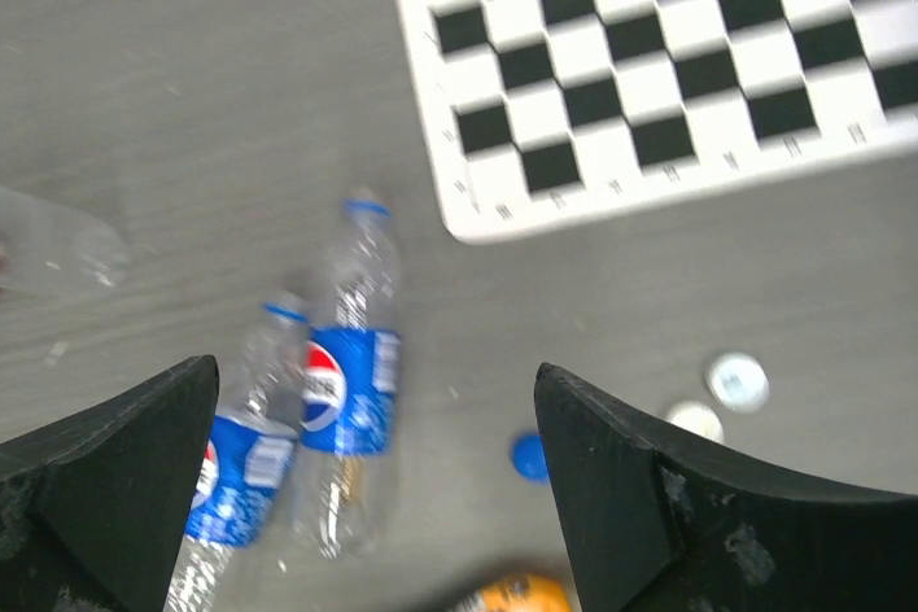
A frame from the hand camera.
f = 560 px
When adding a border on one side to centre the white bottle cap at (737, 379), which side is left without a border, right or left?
Left.
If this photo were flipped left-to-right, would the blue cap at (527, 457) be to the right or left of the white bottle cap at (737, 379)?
Right.
